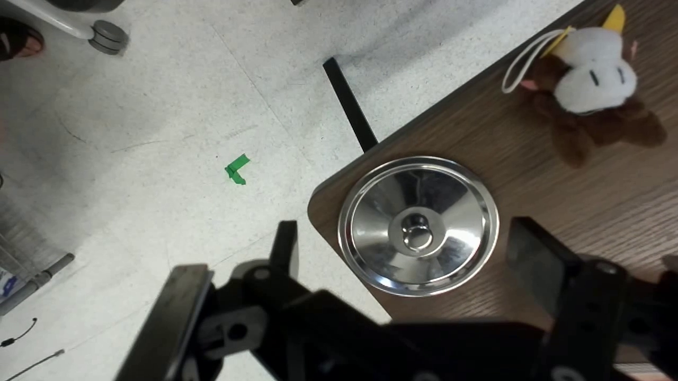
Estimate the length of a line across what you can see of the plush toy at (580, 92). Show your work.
Physical size ≈ 6.0 cm
Edge pixels: (555, 30), (601, 145)
Size in pixels = √((601 − 555)² + (145 − 30)²) = 124 px
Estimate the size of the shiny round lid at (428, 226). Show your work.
Physical size ≈ 9.9 cm
Edge pixels: (338, 226), (498, 226)
Size in pixels = 498 − 338 = 160 px
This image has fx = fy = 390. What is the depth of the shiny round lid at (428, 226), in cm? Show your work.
Depth = focal length × physical size ÷ size in pixels = 390 × 9.9 ÷ 160 = 24.1 cm
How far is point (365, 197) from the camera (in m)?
0.246
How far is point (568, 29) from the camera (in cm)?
18.0
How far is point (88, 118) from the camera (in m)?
1.018
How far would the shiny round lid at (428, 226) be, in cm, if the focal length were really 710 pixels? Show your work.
Depth = focal length × physical size ÷ size in pixels = 710 × 9.9 ÷ 160 = 43.9 cm
